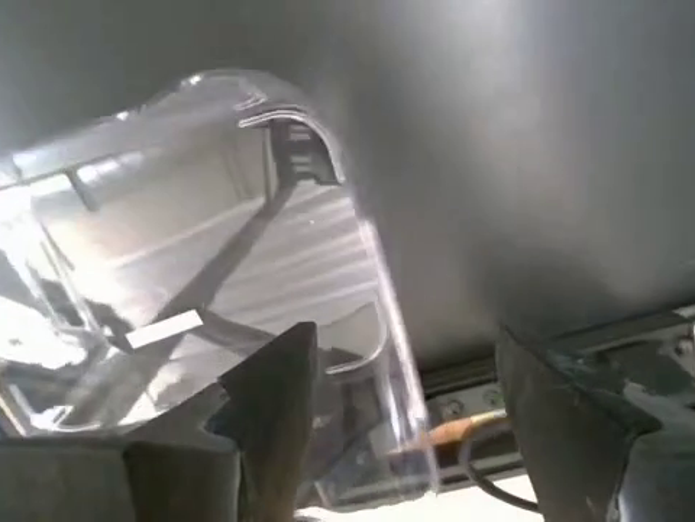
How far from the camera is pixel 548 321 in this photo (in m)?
0.238

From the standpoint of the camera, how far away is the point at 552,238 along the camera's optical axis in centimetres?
22.5

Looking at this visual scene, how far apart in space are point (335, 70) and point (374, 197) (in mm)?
60

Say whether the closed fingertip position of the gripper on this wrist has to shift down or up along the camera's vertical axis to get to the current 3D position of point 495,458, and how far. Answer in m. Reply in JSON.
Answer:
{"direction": "down", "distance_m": 0.085}

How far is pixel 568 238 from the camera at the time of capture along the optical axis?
0.223 meters

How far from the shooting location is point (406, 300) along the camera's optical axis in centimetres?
24.1

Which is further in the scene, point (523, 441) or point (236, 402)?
point (523, 441)

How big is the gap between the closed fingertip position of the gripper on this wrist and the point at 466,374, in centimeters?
15.4

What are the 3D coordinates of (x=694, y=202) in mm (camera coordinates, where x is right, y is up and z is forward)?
(163, 28, 215)

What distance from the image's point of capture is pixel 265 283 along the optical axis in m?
0.242

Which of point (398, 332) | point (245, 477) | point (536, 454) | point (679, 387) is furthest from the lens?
point (398, 332)

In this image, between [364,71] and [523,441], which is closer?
[523,441]

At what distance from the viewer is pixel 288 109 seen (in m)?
0.213

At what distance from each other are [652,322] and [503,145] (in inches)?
4.59

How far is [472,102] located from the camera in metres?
0.207

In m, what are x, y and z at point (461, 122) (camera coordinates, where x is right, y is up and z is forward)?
(0.051, 0.062, 0.210)

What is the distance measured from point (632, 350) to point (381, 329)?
0.403 feet

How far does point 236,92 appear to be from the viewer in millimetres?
213

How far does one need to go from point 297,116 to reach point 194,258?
0.089 m

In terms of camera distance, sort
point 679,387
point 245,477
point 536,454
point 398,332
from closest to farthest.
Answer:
point 245,477 < point 536,454 < point 679,387 < point 398,332

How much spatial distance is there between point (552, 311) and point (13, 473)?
0.240 m

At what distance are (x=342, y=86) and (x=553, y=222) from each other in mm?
118

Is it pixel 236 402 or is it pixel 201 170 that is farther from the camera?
pixel 201 170

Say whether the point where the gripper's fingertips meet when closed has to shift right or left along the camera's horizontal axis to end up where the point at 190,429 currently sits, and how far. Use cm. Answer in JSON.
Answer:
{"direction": "left", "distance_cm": 3.3}

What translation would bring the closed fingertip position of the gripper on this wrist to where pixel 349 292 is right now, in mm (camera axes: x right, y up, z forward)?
(-12, 3, 132)

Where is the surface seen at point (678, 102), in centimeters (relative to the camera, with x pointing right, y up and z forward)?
(14.5, 7.0, 20.1)

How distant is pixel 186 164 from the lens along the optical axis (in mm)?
225
